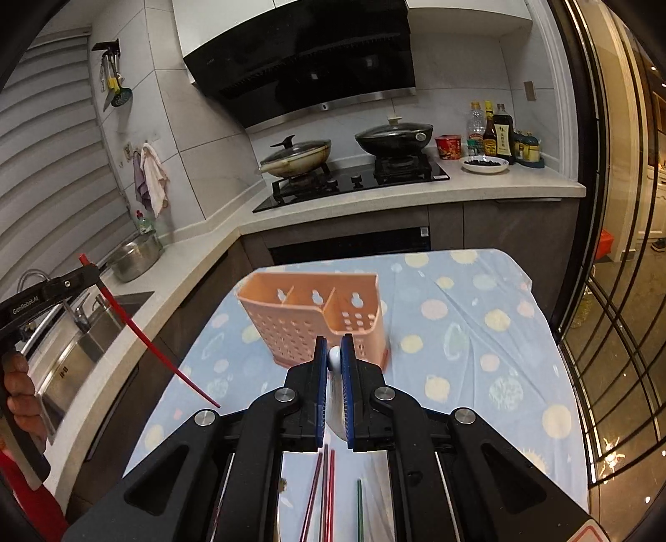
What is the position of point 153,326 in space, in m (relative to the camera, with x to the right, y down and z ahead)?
(-0.449, 0.133, 0.522)

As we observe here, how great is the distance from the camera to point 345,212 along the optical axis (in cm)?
82.1

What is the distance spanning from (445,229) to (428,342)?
54.7 centimetres

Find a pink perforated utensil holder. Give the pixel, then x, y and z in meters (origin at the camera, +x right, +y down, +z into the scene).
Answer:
[317,319], at (-0.018, 0.055, 0.290)

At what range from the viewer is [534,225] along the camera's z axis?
0.702 metres

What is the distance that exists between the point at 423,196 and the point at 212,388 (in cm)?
74.6

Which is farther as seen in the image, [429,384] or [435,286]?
[435,286]

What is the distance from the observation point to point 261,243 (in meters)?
0.958

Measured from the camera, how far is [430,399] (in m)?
0.290

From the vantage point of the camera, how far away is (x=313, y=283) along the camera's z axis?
347 mm

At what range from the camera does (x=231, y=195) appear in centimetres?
111.7

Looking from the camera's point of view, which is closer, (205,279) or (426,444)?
(426,444)

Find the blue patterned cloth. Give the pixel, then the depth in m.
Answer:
(459, 334), 0.365 m

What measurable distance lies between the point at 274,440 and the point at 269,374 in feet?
1.221

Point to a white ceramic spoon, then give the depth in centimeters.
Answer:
[334, 396], 11.2 centimeters

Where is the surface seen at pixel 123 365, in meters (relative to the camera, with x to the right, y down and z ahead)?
(-0.475, 0.207, 0.411)

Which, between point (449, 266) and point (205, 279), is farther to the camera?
point (205, 279)

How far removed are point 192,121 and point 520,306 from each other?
1242 millimetres

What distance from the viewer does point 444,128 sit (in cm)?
107.5

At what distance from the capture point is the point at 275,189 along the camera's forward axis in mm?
1066

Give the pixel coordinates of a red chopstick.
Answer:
(140,334)
